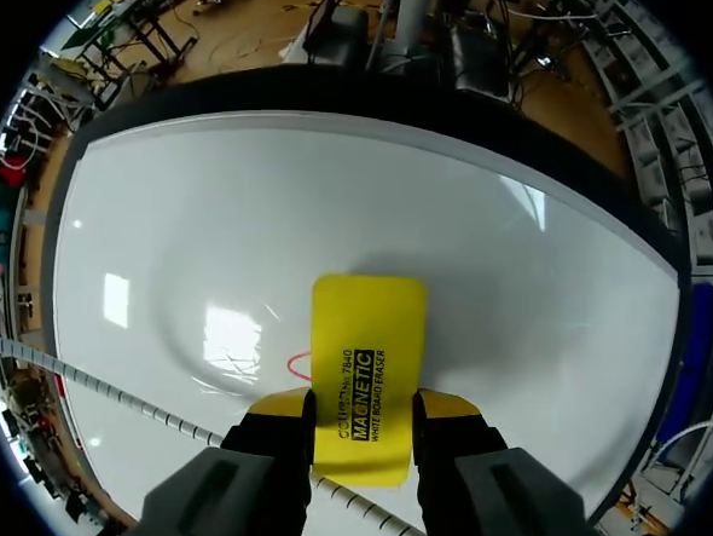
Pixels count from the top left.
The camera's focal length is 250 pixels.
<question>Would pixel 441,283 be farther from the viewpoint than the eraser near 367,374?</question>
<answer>yes</answer>
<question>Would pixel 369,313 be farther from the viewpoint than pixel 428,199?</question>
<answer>no</answer>
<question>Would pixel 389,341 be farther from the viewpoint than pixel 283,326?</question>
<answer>no</answer>
